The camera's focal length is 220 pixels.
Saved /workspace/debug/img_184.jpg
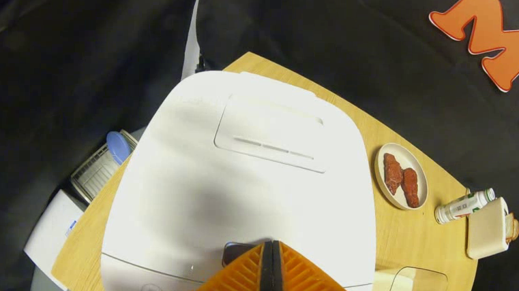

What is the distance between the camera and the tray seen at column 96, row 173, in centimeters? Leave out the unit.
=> 87.4
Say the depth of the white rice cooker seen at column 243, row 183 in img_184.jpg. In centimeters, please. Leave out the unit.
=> 18.3
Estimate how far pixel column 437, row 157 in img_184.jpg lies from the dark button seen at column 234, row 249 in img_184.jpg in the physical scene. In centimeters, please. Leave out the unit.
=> 89.7
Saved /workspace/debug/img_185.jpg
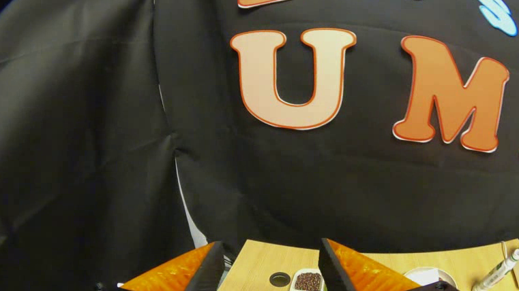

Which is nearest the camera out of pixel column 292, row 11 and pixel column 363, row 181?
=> pixel column 292, row 11
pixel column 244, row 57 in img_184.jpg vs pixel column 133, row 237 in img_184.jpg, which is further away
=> pixel column 244, row 57 in img_184.jpg
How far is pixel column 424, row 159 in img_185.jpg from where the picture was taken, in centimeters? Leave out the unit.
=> 48.9
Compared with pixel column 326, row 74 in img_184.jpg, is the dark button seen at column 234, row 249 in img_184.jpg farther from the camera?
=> No.
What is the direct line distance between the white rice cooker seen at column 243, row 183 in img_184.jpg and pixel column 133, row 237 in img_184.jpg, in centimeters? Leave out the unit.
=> 10.6
